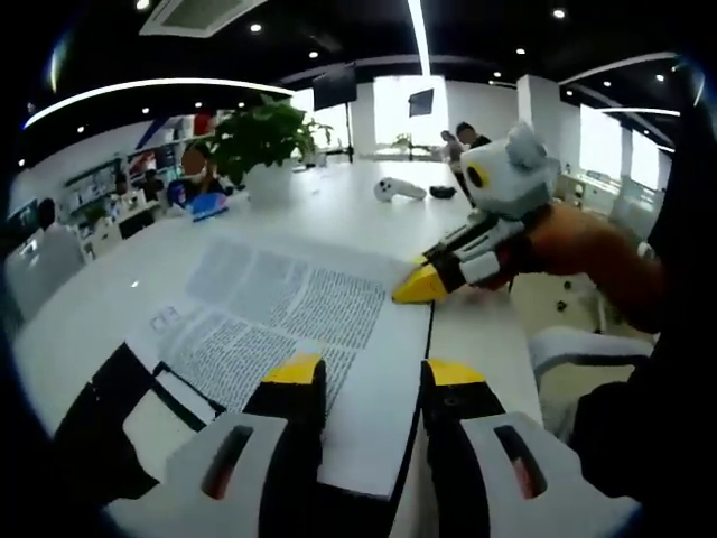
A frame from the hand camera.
**Guess how far point (439, 224) is from the lens.**
The depth is 42.2 centimetres.

**Is point (285, 291) nearer the camera than point (527, 382), or is it the reverse?**
Going with point (527, 382).

**How do point (193, 165) and point (266, 367) compare, which is closer to the camera?**
Point (266, 367) is in front.

**which is nearer, point (450, 177) or point (315, 414)**
I'd say point (315, 414).

**Tell me how far it is between point (315, 414) and point (439, 224).**
I'd say 40.3 centimetres.

